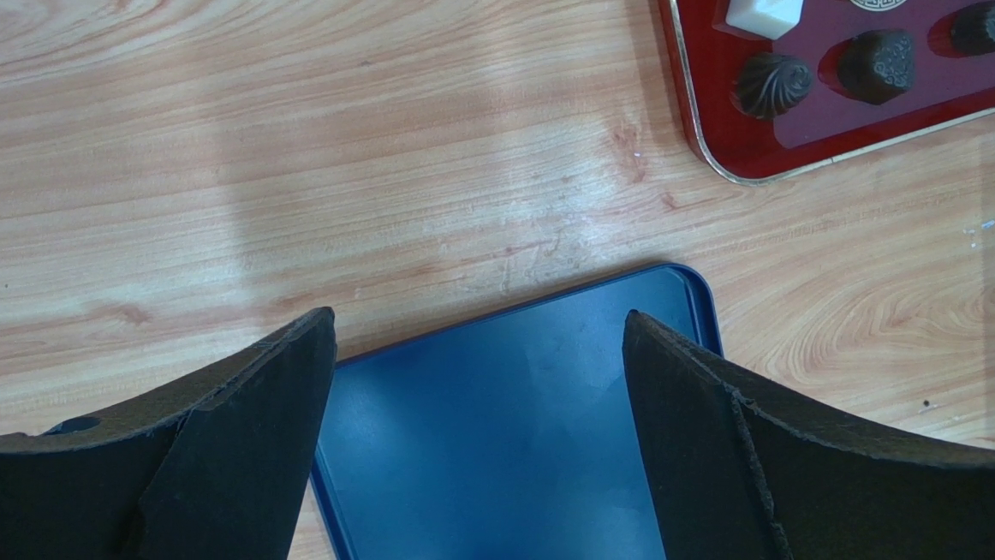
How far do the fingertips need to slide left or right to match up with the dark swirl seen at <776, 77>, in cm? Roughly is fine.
12 cm right

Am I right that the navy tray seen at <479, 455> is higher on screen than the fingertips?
no

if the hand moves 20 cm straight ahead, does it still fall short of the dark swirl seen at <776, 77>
no

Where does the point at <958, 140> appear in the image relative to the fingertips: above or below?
above

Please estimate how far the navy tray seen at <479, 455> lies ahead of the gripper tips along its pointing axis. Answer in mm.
about 9 mm

